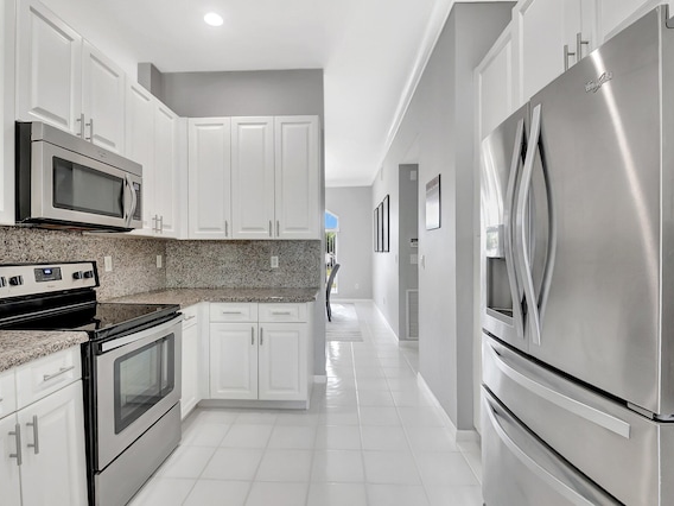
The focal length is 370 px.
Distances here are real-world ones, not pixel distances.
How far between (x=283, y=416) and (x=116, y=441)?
1.33 m

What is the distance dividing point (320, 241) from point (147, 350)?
1.76 m

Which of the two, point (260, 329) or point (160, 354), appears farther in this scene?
point (260, 329)

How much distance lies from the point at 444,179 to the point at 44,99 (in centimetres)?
236

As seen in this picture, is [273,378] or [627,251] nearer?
[627,251]

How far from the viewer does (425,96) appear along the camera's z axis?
126 inches

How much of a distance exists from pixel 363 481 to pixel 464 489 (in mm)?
524

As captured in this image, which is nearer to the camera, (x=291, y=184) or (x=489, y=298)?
(x=489, y=298)

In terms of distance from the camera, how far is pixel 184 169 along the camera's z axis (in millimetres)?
3090

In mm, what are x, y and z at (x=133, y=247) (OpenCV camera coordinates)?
(-1622, -43, 2888)

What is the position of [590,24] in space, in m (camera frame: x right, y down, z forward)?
(0.88, -0.79, 1.30)

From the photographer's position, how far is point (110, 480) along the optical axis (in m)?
1.63

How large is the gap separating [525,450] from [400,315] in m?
3.77

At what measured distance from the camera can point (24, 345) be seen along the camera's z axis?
51.1 inches

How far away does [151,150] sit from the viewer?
265 centimetres

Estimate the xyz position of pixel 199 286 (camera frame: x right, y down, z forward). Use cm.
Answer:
(-127, 31, 337)

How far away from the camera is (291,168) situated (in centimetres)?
310

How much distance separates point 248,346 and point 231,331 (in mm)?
169

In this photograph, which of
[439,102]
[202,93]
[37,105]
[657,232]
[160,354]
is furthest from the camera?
[202,93]

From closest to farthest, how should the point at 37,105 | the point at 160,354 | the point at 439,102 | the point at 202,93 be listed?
1. the point at 37,105
2. the point at 160,354
3. the point at 439,102
4. the point at 202,93

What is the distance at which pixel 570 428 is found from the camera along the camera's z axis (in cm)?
106

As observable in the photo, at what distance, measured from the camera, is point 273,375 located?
282 cm

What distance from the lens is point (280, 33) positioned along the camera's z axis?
277cm
